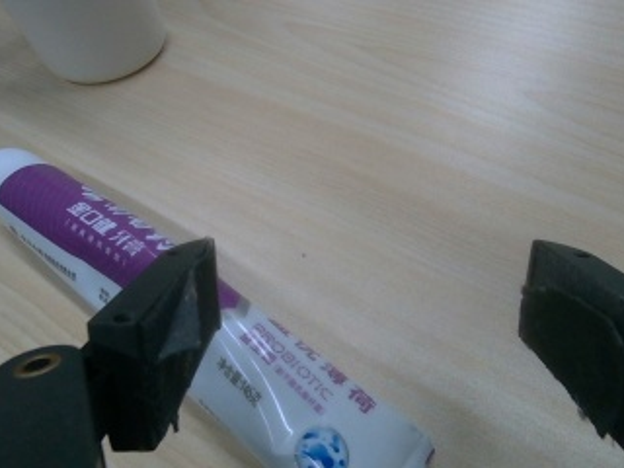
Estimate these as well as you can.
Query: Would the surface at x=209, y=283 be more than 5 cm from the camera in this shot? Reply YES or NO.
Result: YES
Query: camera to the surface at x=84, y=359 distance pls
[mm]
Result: It's roughly 65 mm from the lens.
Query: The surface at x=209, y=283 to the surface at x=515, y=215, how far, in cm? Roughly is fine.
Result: Best guess: 13 cm.
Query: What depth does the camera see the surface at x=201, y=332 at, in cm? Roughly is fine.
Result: Looks like 9 cm.
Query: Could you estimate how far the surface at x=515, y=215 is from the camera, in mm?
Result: 168 mm.
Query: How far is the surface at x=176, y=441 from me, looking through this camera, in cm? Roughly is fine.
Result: Depth: 13 cm.
